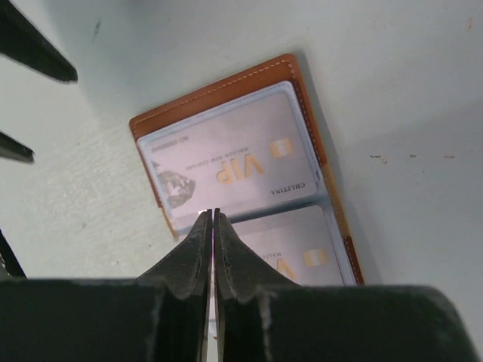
What's the actual width across the pale VIP credit card at (229, 160), in cm? Use a full sentence. -> The breadth of the pale VIP credit card at (229, 160) is about 5.8 centimetres.
Need depth of the pale VIP credit card at (229, 160) from the camera. I need it in cm. Use a full sentence. -> The pale VIP credit card at (229, 160) sits 17.4 centimetres from the camera.
Let me know the length of the pale VIP credit card at (229, 160). I need it in cm. Use a full sentence. -> The length of the pale VIP credit card at (229, 160) is about 9.1 centimetres.
